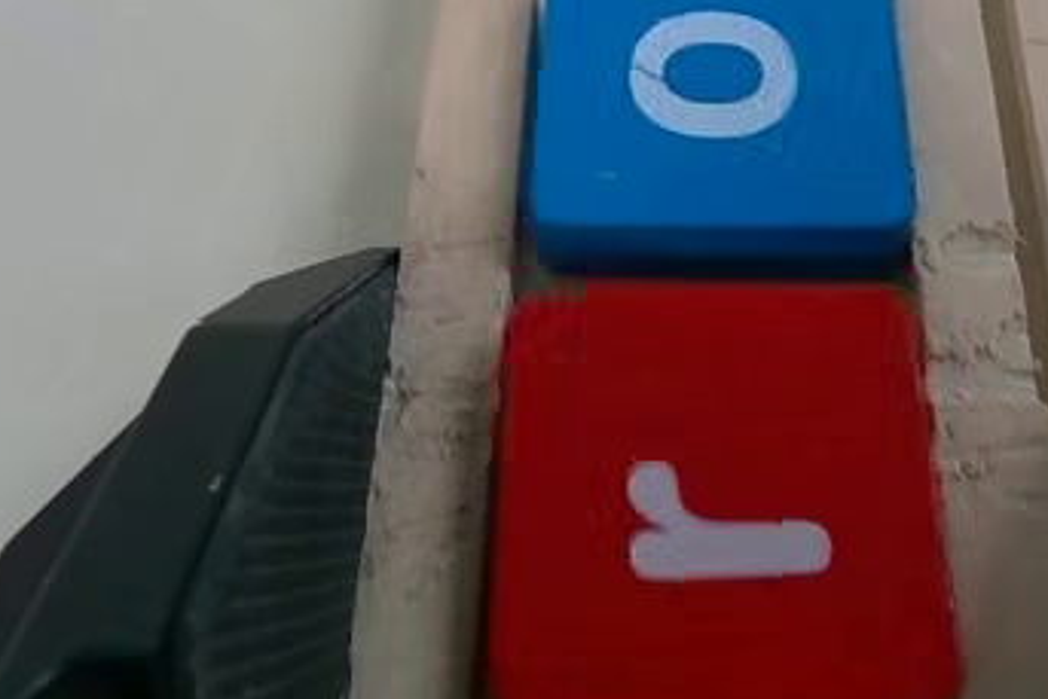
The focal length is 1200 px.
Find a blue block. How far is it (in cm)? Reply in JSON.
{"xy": [722, 123], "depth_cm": 10.1}
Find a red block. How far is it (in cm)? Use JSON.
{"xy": [722, 566], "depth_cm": 8.3}
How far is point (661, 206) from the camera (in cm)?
9.7
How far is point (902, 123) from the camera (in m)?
0.10
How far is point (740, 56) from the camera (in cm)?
10.5
